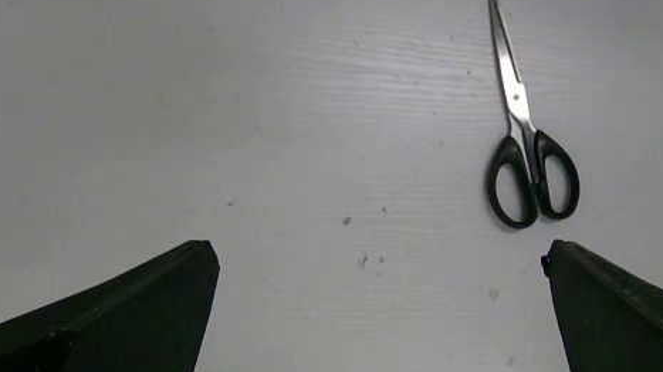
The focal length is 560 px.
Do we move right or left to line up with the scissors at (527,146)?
right
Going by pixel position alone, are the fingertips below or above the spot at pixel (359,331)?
above
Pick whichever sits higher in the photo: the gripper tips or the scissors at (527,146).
the scissors at (527,146)
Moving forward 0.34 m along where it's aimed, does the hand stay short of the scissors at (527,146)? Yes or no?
no
